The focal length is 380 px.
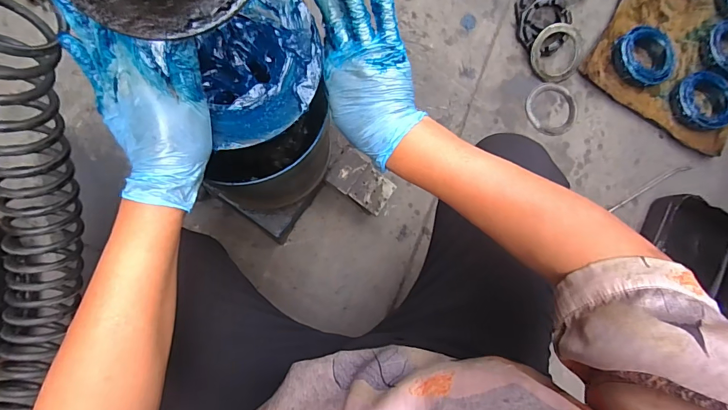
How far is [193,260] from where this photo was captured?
0.517 metres

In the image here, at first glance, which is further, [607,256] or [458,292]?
[458,292]

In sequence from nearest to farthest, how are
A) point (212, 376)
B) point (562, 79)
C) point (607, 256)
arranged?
point (607, 256)
point (212, 376)
point (562, 79)

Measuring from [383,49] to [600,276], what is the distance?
26.3 centimetres

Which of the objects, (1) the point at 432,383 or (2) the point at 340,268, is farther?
(2) the point at 340,268

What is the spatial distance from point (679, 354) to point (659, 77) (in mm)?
952

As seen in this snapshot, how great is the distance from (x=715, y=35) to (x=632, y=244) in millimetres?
1009

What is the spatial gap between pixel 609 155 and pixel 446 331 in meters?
0.678

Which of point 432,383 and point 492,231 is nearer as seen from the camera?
point 432,383

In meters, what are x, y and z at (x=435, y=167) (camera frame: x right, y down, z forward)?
(0.065, -0.034, 0.347)

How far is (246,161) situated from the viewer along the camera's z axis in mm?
524

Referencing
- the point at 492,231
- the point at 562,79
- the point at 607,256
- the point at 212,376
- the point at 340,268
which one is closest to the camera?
the point at 607,256

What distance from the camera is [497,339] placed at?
0.462 m

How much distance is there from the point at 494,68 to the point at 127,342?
87.0 centimetres

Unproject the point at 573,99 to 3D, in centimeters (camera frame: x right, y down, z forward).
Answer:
(48.4, -24.4, 88.9)

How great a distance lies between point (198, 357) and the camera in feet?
1.548

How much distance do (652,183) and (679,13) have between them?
17.63 inches

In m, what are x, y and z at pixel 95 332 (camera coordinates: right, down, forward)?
(-0.203, 0.097, 0.292)

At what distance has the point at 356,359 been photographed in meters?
0.359

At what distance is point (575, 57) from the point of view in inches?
34.57

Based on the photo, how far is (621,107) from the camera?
90.2 cm

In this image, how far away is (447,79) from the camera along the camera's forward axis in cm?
85.9

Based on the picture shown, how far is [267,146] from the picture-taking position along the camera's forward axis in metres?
0.516
